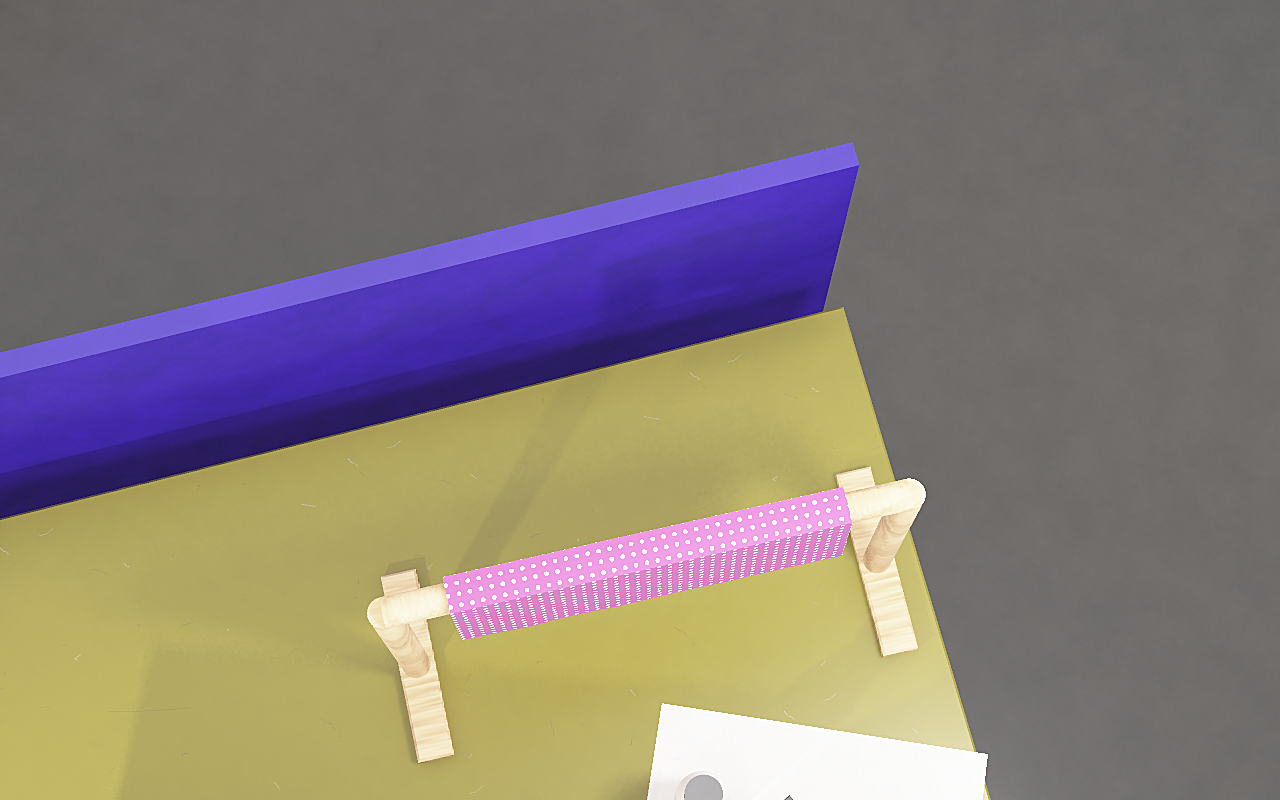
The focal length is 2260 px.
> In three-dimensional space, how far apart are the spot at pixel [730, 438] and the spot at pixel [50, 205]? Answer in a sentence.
Going straight from the spot at pixel [730, 438] to the spot at pixel [50, 205] covers 1.27 meters.
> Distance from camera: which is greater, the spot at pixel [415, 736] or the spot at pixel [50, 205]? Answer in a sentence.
Measured from the camera, the farther of the spot at pixel [415, 736] and the spot at pixel [50, 205] is the spot at pixel [50, 205].
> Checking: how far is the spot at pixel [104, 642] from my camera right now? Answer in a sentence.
From the look of it, the spot at pixel [104, 642] is 1.90 meters from the camera.
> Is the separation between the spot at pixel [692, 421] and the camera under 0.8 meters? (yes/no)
no
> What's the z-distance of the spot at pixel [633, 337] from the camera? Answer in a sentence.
The camera sees the spot at pixel [633, 337] at a depth of 2.08 meters.
